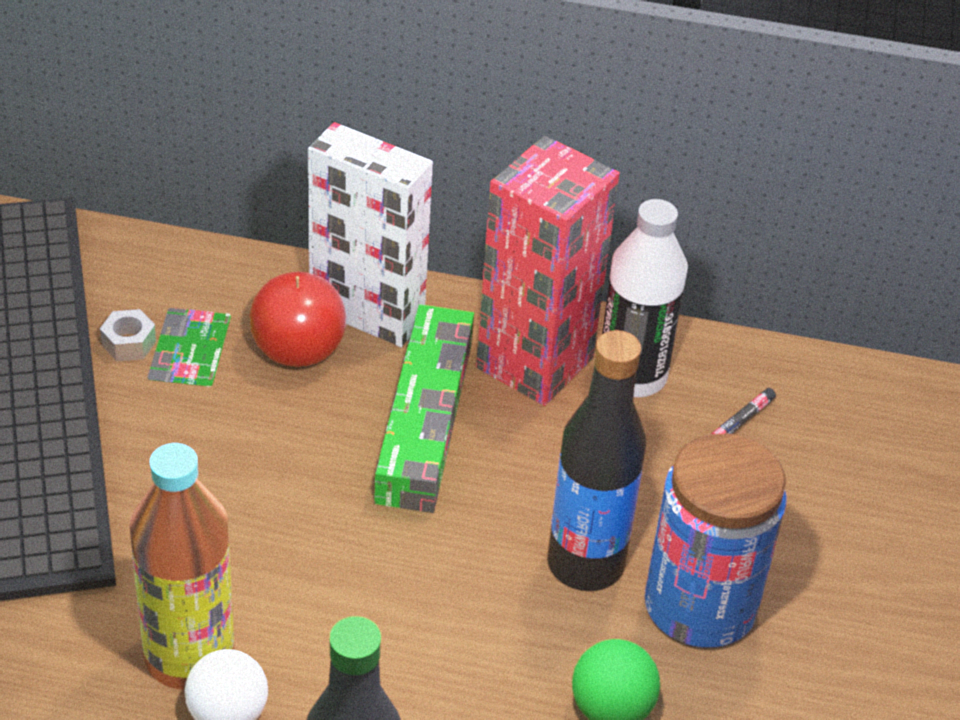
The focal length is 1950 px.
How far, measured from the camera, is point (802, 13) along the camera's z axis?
3608 mm

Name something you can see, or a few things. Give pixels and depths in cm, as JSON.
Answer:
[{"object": "box", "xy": [545, 268], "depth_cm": 150.2}, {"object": "jar", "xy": [715, 539], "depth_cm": 134.4}]

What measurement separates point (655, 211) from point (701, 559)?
0.29 meters

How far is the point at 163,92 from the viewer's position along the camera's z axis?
200.2 cm

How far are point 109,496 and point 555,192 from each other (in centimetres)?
41.6

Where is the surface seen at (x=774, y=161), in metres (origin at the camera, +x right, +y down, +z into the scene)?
(0.289, -0.195, 1.911)

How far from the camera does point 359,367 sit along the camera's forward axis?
63.77 inches

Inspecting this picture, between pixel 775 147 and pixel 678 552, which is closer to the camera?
pixel 678 552

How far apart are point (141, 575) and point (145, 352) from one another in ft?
1.12

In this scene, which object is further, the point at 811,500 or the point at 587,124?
the point at 587,124

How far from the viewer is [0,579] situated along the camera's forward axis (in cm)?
142.5

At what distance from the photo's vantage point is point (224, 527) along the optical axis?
130.1cm

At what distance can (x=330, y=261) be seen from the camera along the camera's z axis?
5.295 feet

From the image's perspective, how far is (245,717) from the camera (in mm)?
1333

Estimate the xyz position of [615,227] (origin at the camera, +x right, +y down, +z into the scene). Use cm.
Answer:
(14.0, -13.7, 201.0)

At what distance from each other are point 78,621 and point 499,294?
414mm

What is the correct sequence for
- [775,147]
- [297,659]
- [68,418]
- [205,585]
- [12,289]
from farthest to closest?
[775,147]
[12,289]
[68,418]
[297,659]
[205,585]

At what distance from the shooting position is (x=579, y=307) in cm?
156.1
